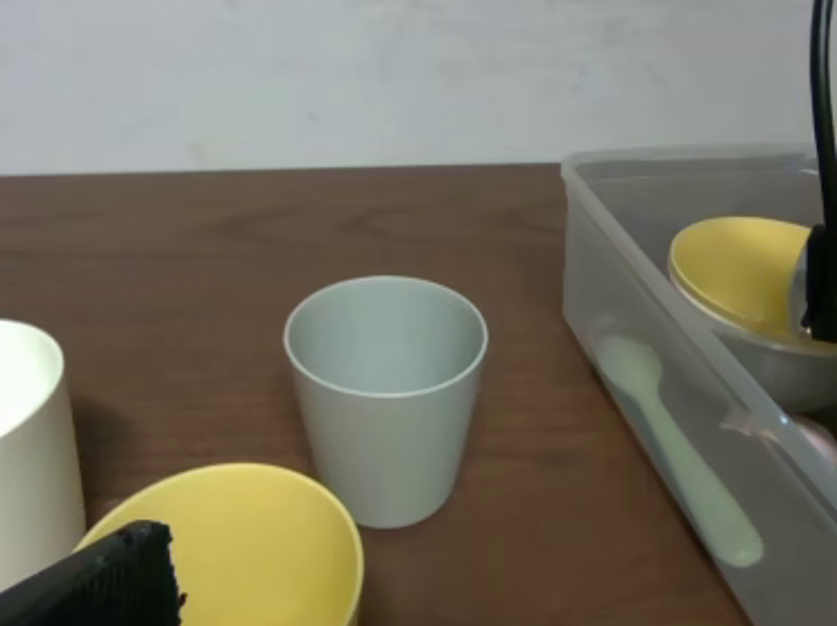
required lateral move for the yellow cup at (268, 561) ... left
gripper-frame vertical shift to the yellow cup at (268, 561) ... 107 mm down
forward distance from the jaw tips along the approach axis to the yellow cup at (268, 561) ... 101 mm
